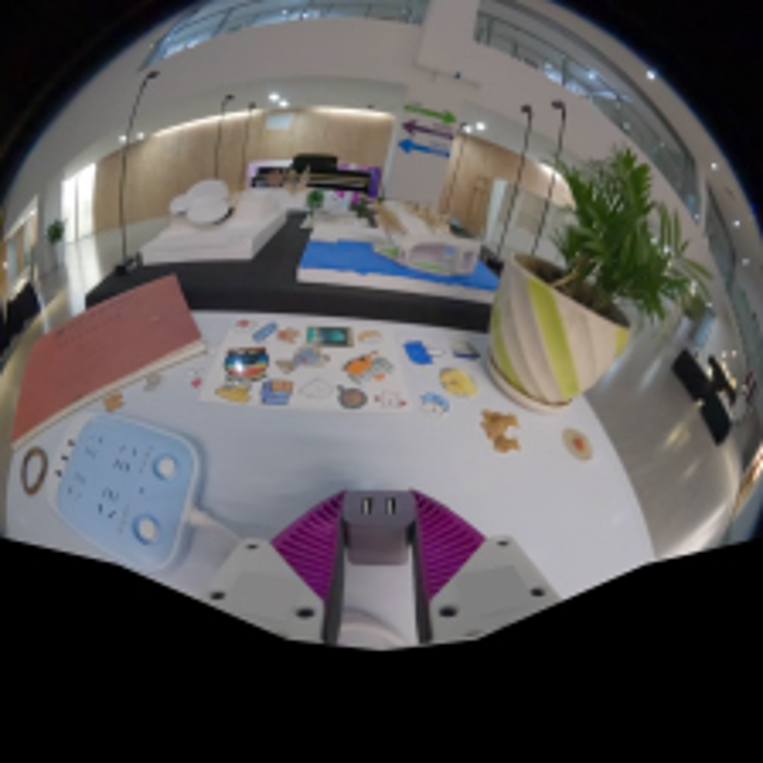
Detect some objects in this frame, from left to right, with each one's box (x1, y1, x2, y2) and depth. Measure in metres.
1. sticker sheet: [201, 317, 416, 412]; 0.320 m
2. yellow sticker: [215, 385, 252, 405]; 0.275 m
3. blue sticker: [262, 382, 293, 405]; 0.286 m
4. green potted plant: [307, 187, 324, 228]; 0.904 m
5. blue sticker: [405, 341, 433, 364]; 0.381 m
6. blue sticker: [419, 392, 450, 416]; 0.317 m
7. yellow sticker: [439, 368, 477, 399]; 0.355 m
8. striped plant pot: [490, 255, 630, 412]; 0.266 m
9. round beige sticker: [562, 429, 593, 460]; 0.310 m

